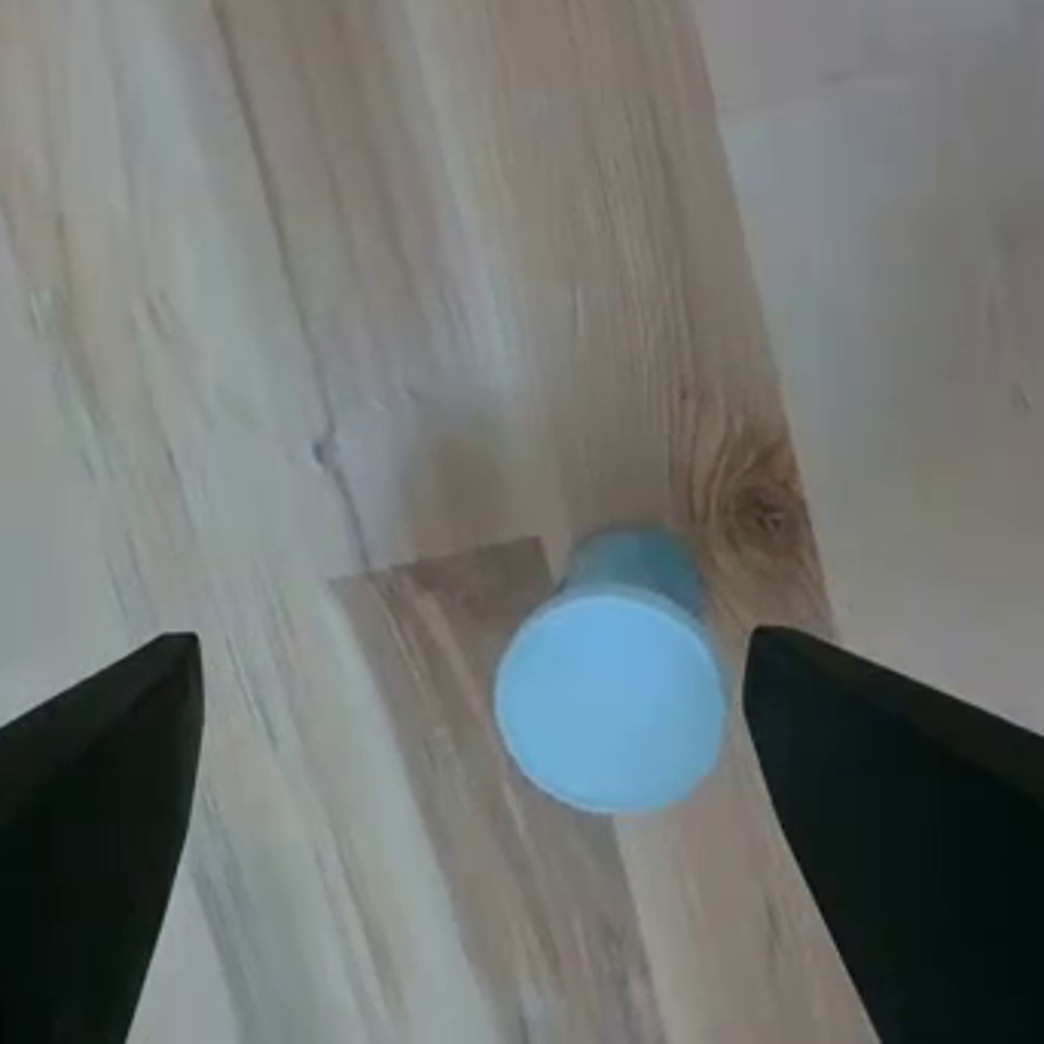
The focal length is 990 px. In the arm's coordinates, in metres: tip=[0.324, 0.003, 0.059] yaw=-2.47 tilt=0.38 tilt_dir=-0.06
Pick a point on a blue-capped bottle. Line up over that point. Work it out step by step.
Blue-capped bottle: at (615, 697)
Spot straight below the gripper: (485, 663)
Offset right in the picture ≈ 0.015 m
Offset up in the picture ≈ -0.003 m
Picture right, in the arm's axes = (cos(yaw), sin(yaw)) = (cos(-2.47), sin(-2.47)) = (-0.783, -0.622)
Picture up, in the arm's axes = (-sin(yaw), cos(yaw)) = (0.622, -0.783)
Move = offset right * picture right + offset up * picture up = 0.015 * (-0.783, -0.622) + (-0.003) * (0.622, -0.783) = (-0.014, -0.007) m
Target = tip + move = (0.324, 0.003) + (-0.014, -0.007) = (0.310, -0.004) m
Distance to move = sqrt((-0.014)^2 + (-0.007)^2) = 0.016 m
Already lined up (within 0.02 m)? 0.016 < 0.02, so yes
